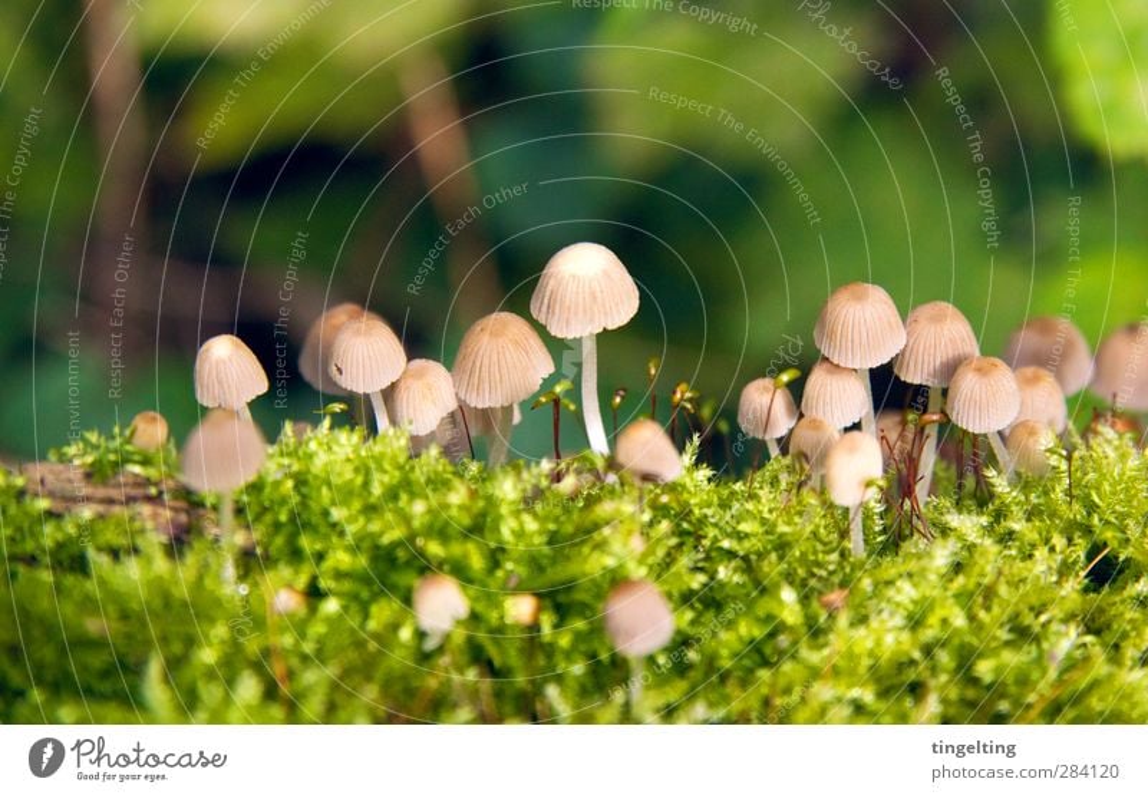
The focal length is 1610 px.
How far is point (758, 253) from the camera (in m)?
0.21
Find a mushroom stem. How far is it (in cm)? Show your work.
Location: (593, 398)
Opposite edges: (587, 335), (597, 452)
Size in pixels = √((597 − 587)² + (452 − 335)²) = 117 px
True size ≈ 1.3 cm
Depth = focal length × true size ÷ size in pixels = 1610 × 1.3 ÷ 117 = 17.9 cm
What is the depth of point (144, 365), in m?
0.22
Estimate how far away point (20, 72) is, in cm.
21.1
